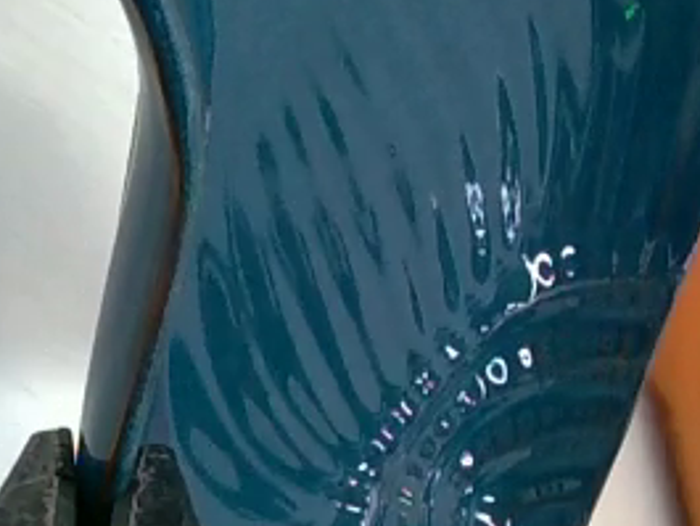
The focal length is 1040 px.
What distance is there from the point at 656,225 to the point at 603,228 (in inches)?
0.46

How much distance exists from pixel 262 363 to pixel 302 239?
22 mm

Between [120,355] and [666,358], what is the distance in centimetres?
46.3

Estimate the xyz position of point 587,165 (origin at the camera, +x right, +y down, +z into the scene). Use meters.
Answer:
(0.043, -0.018, 0.206)

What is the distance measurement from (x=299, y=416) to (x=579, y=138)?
0.073 metres

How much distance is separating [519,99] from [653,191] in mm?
40

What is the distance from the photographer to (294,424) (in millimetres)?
183

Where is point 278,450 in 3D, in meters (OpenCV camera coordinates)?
(-0.013, 0.033, 0.182)

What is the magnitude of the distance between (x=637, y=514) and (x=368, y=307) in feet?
1.393

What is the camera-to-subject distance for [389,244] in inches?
7.32

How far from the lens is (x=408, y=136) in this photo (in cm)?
17.9

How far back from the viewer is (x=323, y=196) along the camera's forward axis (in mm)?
171

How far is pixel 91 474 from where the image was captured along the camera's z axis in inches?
4.70

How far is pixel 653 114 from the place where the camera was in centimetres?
20.7

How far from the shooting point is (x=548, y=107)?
19.6cm

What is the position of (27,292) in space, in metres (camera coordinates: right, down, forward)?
(-0.092, 0.008, 0.289)

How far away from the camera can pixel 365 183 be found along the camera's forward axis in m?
0.177

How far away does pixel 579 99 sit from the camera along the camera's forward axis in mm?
199
